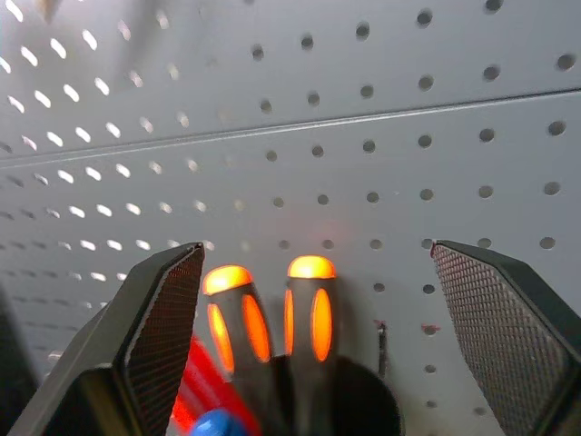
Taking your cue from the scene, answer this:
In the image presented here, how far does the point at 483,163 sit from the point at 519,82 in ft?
0.112

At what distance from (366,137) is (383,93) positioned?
0.82 inches

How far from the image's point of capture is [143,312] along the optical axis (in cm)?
6.6

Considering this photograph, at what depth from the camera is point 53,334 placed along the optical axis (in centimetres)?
29.5

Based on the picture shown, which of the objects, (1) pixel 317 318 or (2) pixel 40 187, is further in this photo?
(2) pixel 40 187

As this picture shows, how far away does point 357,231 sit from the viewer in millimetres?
182

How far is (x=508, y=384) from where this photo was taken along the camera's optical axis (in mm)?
70

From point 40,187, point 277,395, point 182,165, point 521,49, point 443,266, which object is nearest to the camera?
point 443,266

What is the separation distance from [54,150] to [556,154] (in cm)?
27.4

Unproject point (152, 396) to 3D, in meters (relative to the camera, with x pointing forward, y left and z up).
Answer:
(0.066, 0.025, -0.033)

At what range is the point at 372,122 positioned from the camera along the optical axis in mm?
164

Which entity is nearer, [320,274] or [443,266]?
[443,266]

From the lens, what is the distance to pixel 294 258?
0.651 feet

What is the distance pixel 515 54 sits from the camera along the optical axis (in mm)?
138

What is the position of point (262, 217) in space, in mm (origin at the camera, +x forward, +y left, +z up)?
(195, 15, 1)

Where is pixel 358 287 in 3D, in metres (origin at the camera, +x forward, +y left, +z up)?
(0.192, -0.036, -0.036)

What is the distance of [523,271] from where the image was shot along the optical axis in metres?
0.074

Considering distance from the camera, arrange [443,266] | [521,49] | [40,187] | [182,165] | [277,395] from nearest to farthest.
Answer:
1. [443,266]
2. [521,49]
3. [277,395]
4. [182,165]
5. [40,187]

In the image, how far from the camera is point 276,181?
0.185m

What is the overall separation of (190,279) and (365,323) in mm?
135

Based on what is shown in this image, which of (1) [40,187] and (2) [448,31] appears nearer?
(2) [448,31]

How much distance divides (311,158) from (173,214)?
0.300 feet

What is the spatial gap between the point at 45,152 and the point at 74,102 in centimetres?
4.5
